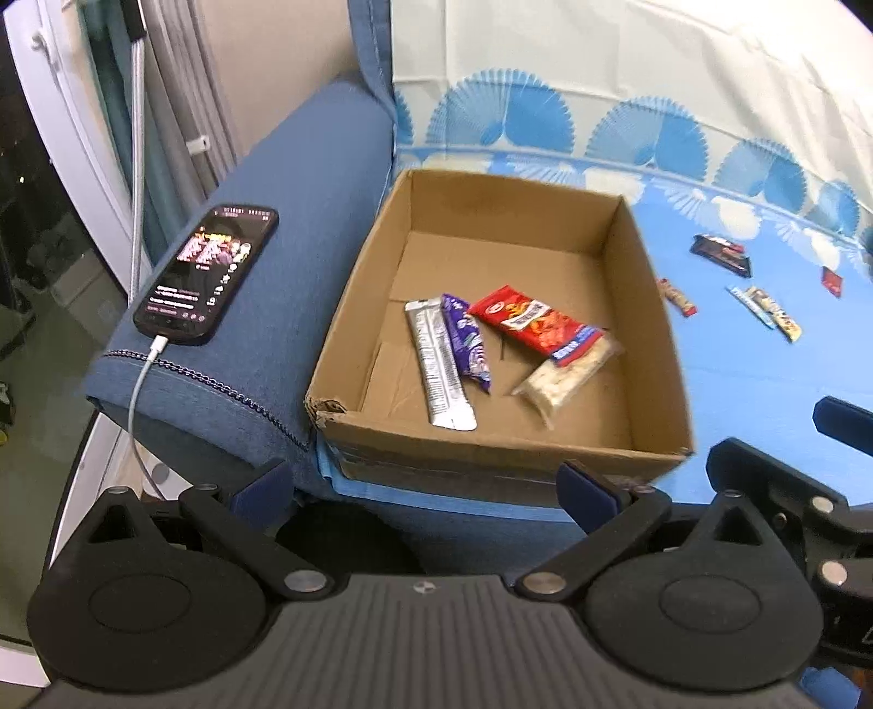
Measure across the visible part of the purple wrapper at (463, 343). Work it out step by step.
Physical size ≈ 3.3 cm
Endpoints: (451, 347), (483, 339)
Apparent size = sqrt((483 - 451)^2 + (347 - 339)^2) = 33 px
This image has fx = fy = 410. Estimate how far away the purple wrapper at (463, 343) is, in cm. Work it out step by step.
Distance = focal length * physical size / apparent size = 410 * 3.3 / 33 = 41.0 cm
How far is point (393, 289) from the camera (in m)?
0.470
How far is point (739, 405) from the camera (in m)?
0.394
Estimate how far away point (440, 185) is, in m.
0.469
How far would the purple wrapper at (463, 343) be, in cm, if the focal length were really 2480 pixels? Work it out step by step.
Distance = focal length * physical size / apparent size = 2480 * 3.3 / 33 = 248.0 cm
